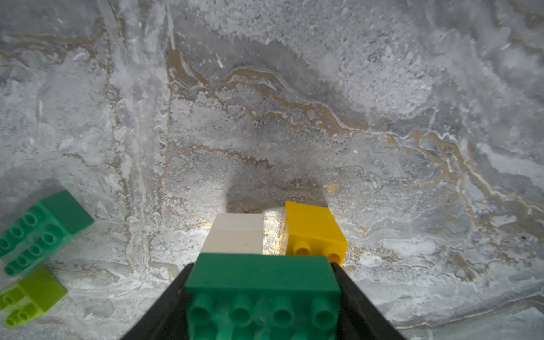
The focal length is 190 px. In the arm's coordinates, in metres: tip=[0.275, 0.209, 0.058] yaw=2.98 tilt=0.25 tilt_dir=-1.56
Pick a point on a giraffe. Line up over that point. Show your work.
Giraffe: at (252, 265)
Spot straight below the gripper: (265, 274)
Error right in the picture ≈ -0.005 m
Error up in the picture ≈ 0.016 m
Picture right, in the arm's axes = (cos(yaw), sin(yaw)) = (cos(2.98), sin(2.98)) = (-0.987, 0.161)
Picture up, in the arm's axes = (-sin(yaw), cos(yaw)) = (-0.161, -0.987)
Move = error right × picture right + error up × picture up = -0.005 × (-0.987, 0.161) + 0.016 × (-0.161, -0.987) = (0.002, -0.017) m
Goal = tip + move = (0.275, 0.209) + (0.002, -0.017) = (0.277, 0.192) m
Length of the move = √(0.002² + (-0.017)²) = 0.017 m
Lined up before the move (within 0.02 m)? 0.017 < 0.02, so yes
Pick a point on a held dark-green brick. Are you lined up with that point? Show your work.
Held dark-green brick: at (261, 283)
Spot straight below the gripper: (265, 274)
Error right in the picture ≈ 0.000 m
Error up in the picture ≈ 0.015 m (measured in the arm's xy plane; from this camera angle, the point appears below the landing spot)
Picture right, in the arm's axes = (cos(yaw), sin(yaw)) = (cos(2.98), sin(2.98)) = (-0.987, 0.161)
Picture up, in the arm's axes = (-sin(yaw), cos(yaw)) = (-0.161, -0.987)
Move = error right × picture right + error up × picture up = 0.000 × (-0.987, 0.161) + 0.015 × (-0.161, -0.987) = (-0.002, -0.015) m
Goal = tip + move = (0.275, 0.209) + (-0.002, -0.015) = (0.273, 0.194) m
Length of the move = √((-0.002)² + (-0.015)²) = 0.015 m
Lined up (within 0.02 m)? 0.015 < 0.02, so yes
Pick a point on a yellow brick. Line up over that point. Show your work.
Yellow brick: at (312, 230)
Spot straight below the gripper: (265, 274)
Error right in the picture ≈ 0.025 m
Error up in the picture ≈ 0.017 m
Picture right, in the arm's axes = (cos(yaw), sin(yaw)) = (cos(2.98), sin(2.98)) = (-0.987, 0.161)
Picture up, in the arm's axes = (-sin(yaw), cos(yaw)) = (-0.161, -0.987)
Move = error right × picture right + error up × picture up = 0.025 × (-0.987, 0.161) + 0.017 × (-0.161, -0.987) = (-0.027, -0.013) m
Goal = tip + move = (0.275, 0.209) + (-0.027, -0.013) = (0.248, 0.196) m
Length of the move = √((-0.027)² + (-0.013)²) = 0.030 m
Lined up before the move (within 0.02 m)? 0.030 ≥ 0.02, so no
